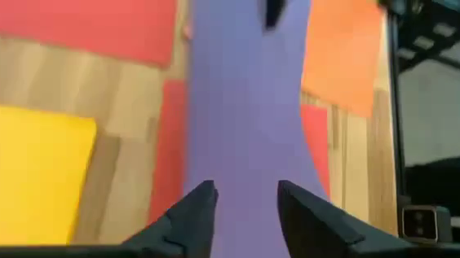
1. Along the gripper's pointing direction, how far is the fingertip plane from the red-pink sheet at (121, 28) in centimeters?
About 25.8 centimeters along the axis.
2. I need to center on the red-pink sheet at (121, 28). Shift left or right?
Left.
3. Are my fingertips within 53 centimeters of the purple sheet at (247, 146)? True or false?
true
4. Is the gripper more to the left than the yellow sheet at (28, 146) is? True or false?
false
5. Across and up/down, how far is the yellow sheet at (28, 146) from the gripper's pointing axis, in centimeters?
Go 20.7 centimeters left and 3.1 centimeters down.
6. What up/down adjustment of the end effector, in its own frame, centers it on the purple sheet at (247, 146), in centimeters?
The gripper should go 5.6 centimeters down.
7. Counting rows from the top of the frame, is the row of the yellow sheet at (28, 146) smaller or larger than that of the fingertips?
The row number is smaller for the yellow sheet at (28, 146).
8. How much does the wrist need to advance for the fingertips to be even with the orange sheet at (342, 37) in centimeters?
36.9 centimeters.
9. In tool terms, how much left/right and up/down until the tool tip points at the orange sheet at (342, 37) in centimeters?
Jog 18.2 centimeters right and 8.1 centimeters up.
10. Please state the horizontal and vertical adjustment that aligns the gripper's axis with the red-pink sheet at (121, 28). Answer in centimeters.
Shift 13.8 centimeters left and 8.5 centimeters up.
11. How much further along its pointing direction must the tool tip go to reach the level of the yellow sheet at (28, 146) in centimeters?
Close to 14.8 centimeters.
